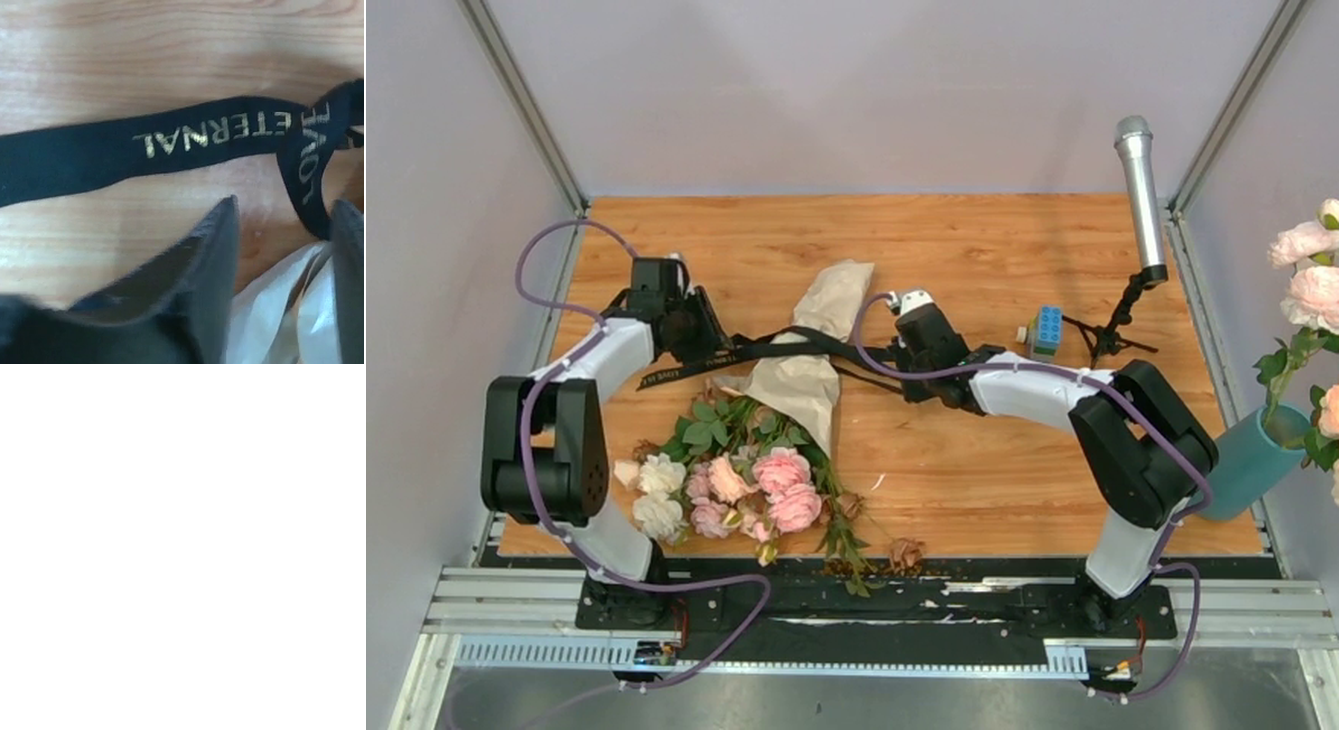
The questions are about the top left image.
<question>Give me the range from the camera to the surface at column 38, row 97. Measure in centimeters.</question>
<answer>17.2 cm from the camera.</answer>
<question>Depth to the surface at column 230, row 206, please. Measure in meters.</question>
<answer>It's about 0.137 m away.</answer>
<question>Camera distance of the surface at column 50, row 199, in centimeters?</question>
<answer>18.6 cm, roughly.</answer>
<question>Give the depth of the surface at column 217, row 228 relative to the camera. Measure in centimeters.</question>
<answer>It's about 11.6 cm away.</answer>
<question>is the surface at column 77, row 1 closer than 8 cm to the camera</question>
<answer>No.</answer>
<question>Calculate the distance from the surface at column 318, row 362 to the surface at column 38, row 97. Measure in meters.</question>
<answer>Around 0.139 m.</answer>
